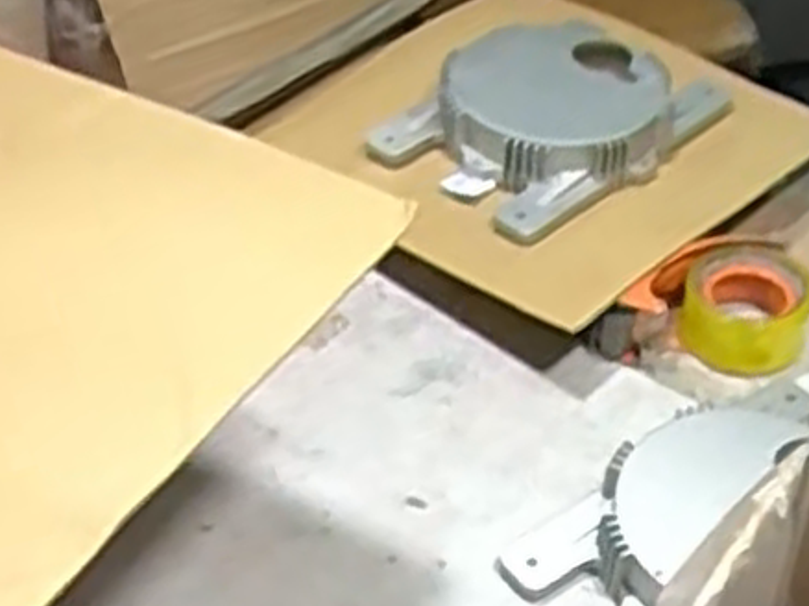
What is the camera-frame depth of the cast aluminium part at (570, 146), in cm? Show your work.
Edge pixels: (366, 150), (729, 97)
True span across the line of sight ~ 30.1 cm
Apparent span = sqrt((729 - 366)**2 + (150 - 97)**2) = 367 px
Focal length ~ 1260 px
Depth = focal length * true span / apparent span = 1260 * 30.1 / 367 = 103.3 cm
